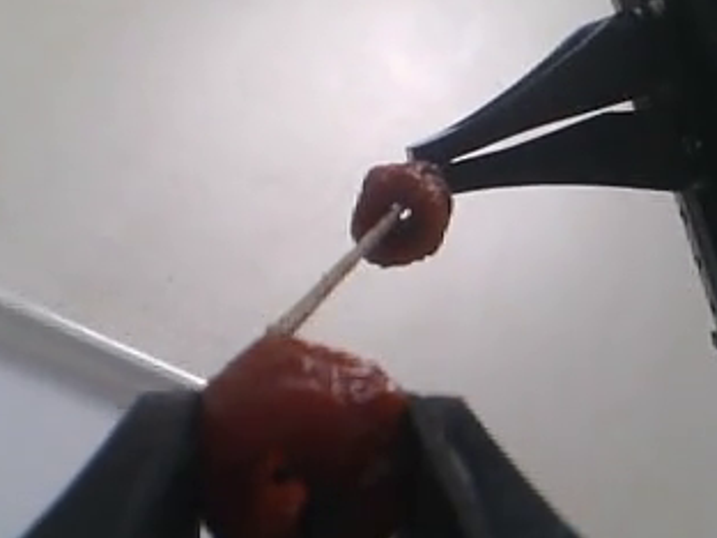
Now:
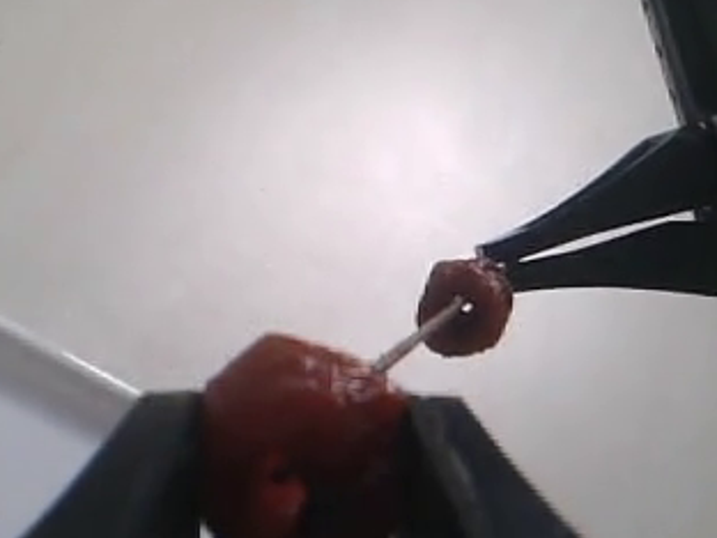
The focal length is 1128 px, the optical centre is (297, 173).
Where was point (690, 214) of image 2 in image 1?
[628, 105]
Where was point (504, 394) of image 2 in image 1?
[452, 298]
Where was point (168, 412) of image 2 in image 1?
on the gripper
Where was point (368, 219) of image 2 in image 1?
[317, 132]
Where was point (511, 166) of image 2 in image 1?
[466, 67]
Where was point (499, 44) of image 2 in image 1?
out of view
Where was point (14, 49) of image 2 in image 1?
out of view
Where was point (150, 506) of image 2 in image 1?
on the gripper
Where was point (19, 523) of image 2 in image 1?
out of view
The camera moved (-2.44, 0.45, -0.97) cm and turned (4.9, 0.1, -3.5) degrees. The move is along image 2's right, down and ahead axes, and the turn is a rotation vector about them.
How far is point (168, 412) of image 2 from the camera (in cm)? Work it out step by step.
In image 1: it moves with the camera, so can't triangulate
Estimated depth ≈ 10.9 cm
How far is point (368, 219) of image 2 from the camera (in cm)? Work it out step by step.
In image 1: (317, 132)
Lens distortion: small
With the camera's turn undone = (317, 132) rotated by (-4.9, -0.1, 3.5) degrees = (315, 230)
Shift in x = 315 - 368 = -53 px
Pixels from centre = 315 - 297 = 18 px
Depth = (focal length * move right - pixels from centre * move ahead) / shift = (1128 * (-2.44) - 18 * (-0.97)) / (-53) = (-2752.32 - (-17.46)) / (-53) = -2734.86 / (-53) = 51.6 cm
